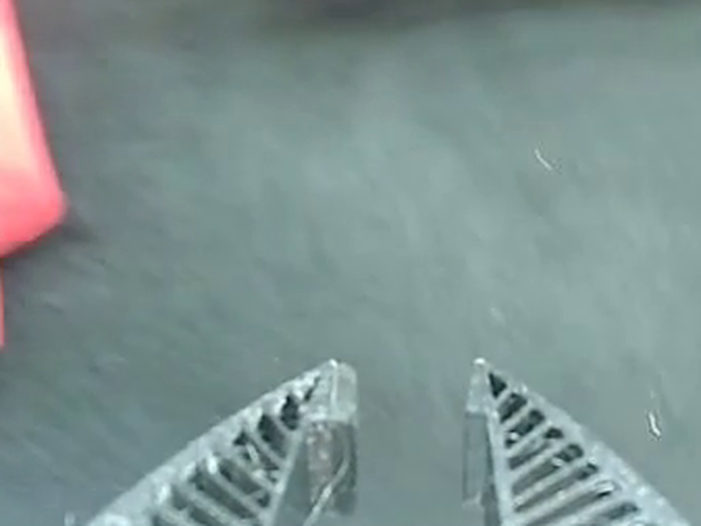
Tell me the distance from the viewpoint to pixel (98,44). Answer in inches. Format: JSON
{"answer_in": 8.1}
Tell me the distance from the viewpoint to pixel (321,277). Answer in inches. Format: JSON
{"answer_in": 7.7}
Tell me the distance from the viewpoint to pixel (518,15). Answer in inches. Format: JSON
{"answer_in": 8.4}
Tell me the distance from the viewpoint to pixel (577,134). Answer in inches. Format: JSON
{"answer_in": 8.2}
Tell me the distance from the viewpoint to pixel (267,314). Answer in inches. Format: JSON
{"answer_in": 7.6}
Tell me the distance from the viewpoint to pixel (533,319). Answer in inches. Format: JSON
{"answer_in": 7.8}
